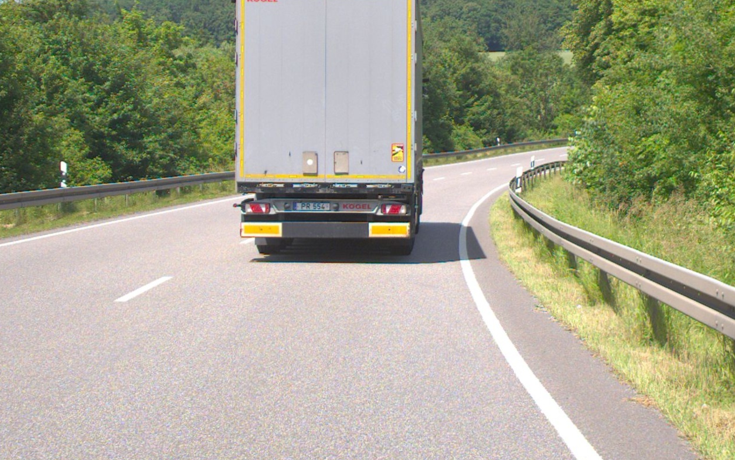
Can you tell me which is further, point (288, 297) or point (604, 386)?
point (288, 297)

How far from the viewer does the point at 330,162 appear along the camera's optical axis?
2714 cm

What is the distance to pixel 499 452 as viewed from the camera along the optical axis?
34.3 ft

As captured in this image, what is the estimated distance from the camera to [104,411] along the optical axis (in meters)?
12.0

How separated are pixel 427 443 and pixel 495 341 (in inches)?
231

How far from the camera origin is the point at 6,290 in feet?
73.1

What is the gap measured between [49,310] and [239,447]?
918cm

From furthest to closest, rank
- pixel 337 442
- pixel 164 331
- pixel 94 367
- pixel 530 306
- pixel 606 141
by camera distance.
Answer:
pixel 606 141, pixel 530 306, pixel 164 331, pixel 94 367, pixel 337 442

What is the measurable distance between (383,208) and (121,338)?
10.9 meters

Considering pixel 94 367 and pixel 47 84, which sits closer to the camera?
pixel 94 367

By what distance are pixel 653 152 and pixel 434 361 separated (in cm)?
2805

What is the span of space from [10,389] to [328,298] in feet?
28.4

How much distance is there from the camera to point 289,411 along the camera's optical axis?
12.1 metres

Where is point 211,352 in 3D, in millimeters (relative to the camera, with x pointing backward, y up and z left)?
(-15563, -941, 1208)

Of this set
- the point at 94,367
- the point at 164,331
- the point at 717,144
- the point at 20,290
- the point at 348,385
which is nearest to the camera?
the point at 348,385

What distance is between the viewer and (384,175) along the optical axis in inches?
1067

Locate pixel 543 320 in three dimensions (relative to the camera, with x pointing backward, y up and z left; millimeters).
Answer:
(-18974, -847, -1661)

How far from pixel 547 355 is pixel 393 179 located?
464 inches

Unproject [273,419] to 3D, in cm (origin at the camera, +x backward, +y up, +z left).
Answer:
(-1172, -109, 55)

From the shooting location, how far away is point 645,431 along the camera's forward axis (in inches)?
445

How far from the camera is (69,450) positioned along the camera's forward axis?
10.5 metres

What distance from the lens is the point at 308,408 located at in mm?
12257

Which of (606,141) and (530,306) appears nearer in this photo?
(530,306)
